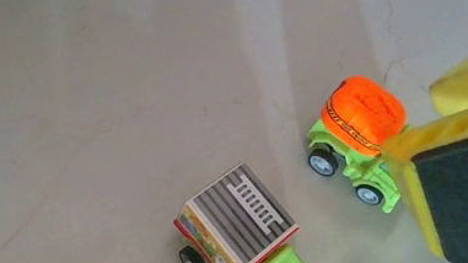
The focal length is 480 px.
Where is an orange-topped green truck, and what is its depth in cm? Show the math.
Position in the image: (362, 114)
Endpoints: (346, 176), (395, 97)
Span in pixels = sqrt((395 - 346)^2 + (176 - 97)^2) = 93 px
True span ≈ 3.7 cm
Depth = focal length * true span / span in pixels = 480 * 3.7 / 93 = 19.1 cm
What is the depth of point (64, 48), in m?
0.218
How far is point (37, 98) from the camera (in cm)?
20.4
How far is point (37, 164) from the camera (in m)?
0.190
